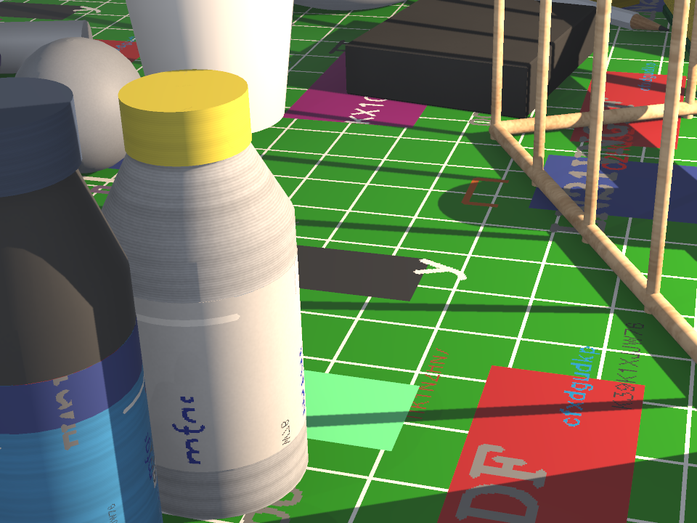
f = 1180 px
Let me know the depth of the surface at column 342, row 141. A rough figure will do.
53 cm.
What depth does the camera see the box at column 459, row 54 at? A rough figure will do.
56 cm.
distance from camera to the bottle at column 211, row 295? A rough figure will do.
27 cm.
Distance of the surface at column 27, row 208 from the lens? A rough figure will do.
22 cm.
